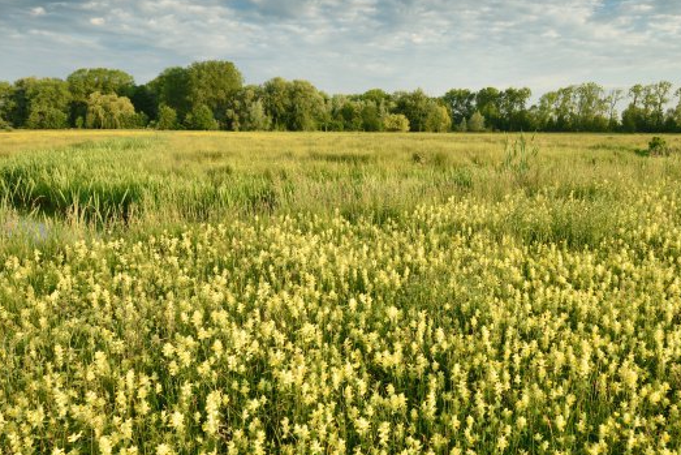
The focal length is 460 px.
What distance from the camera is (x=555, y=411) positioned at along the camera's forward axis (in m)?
2.44

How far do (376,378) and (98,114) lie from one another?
3405 inches

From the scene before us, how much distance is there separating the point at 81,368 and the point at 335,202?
5.20 metres

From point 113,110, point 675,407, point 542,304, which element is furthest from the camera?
point 113,110

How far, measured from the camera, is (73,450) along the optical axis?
7.51 ft

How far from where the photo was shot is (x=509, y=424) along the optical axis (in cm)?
241

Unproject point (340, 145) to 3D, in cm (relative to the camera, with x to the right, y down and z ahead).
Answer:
(17, -510, 2850)

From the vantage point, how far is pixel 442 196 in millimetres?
8214

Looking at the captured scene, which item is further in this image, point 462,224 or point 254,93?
point 254,93

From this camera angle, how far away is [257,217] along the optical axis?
673 cm

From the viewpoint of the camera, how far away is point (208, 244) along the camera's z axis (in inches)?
224

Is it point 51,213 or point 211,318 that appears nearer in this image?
point 211,318

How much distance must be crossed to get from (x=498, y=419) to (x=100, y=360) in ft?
7.64

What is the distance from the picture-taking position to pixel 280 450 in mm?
2361

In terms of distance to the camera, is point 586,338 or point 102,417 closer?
point 102,417

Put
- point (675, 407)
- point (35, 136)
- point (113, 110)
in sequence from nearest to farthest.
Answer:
point (675, 407), point (35, 136), point (113, 110)

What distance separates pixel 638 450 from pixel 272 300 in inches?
101

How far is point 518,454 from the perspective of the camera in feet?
7.25

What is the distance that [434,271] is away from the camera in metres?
4.24

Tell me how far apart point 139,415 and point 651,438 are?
264 cm

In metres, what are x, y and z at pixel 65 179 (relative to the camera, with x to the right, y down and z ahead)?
(-6.73, -1.23, 12.55)

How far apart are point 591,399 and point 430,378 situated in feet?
3.27

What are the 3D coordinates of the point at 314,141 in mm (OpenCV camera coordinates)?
(-1709, -6401, 34404)
